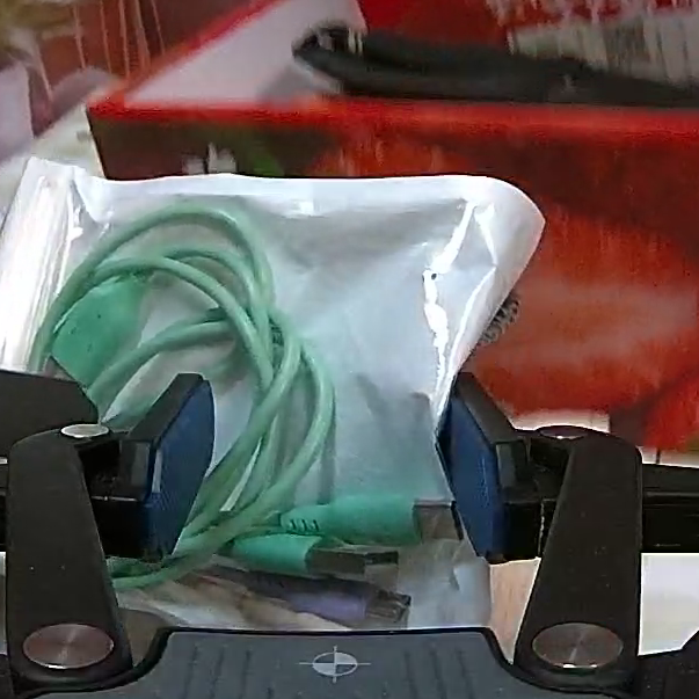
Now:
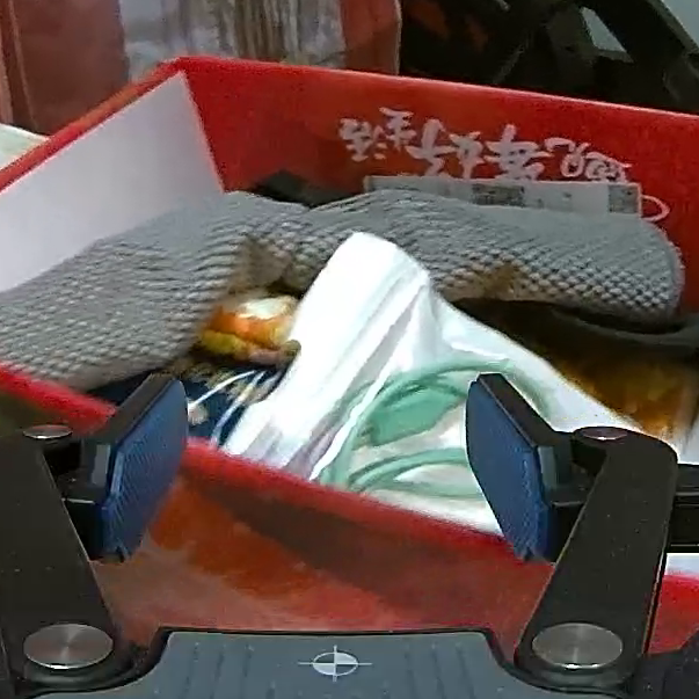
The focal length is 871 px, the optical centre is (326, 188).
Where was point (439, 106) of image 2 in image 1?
out of view
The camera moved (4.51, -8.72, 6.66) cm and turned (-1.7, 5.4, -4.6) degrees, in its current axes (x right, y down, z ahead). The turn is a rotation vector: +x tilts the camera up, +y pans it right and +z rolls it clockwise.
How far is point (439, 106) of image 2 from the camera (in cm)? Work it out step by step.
In image 1: out of view, so can't triangulate
Depth ≈ 37.3 cm
